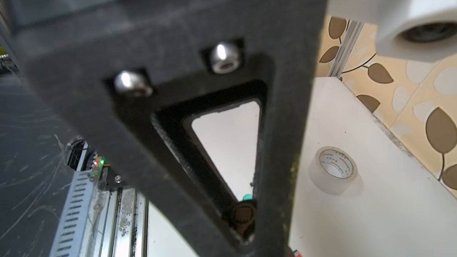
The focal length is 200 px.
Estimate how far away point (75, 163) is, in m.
0.413
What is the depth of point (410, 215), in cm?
44.2
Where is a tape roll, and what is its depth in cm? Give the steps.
Location: (332, 184)
Endpoints: (316, 186), (346, 153)
Apparent size = sqrt((346 - 316)^2 + (186 - 153)^2) = 45 px
True size: about 10.6 cm
Depth = focal length * true size / apparent size = 200 * 10.6 / 45 = 47.1 cm
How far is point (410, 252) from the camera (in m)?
0.386
